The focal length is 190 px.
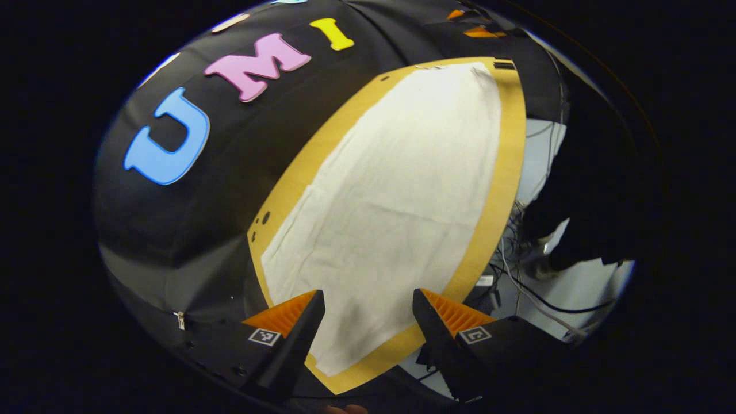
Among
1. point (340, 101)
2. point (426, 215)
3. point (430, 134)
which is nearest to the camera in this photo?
point (426, 215)

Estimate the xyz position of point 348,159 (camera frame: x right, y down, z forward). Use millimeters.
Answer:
(-44, -134, 411)

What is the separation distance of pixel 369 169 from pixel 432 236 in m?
0.197

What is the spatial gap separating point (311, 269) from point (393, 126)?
37.7 centimetres

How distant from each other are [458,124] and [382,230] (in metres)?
0.240

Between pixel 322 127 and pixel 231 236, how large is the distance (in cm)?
65.7

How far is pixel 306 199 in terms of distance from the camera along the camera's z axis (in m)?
0.437

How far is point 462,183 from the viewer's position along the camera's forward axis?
8.05 inches

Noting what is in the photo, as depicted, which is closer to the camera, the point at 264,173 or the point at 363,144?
the point at 363,144

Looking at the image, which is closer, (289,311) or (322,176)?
(289,311)

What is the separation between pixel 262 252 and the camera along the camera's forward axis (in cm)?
45.7

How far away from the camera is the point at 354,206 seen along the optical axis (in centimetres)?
30.9

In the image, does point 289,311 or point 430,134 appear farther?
point 430,134

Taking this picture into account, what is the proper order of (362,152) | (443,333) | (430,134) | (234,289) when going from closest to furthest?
(443,333) → (430,134) → (362,152) → (234,289)

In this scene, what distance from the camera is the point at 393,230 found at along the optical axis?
0.235 m

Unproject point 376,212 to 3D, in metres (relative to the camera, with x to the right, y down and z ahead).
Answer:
(0.014, 0.004, 0.271)

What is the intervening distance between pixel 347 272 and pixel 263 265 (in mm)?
305

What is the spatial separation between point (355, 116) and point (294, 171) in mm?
310

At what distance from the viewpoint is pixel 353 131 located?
0.489 meters

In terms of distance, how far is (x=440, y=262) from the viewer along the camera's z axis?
0.575 feet

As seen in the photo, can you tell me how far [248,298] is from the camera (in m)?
0.525

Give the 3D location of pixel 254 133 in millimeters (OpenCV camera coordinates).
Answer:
(-411, -316, 522)

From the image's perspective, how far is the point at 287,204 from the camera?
502 millimetres
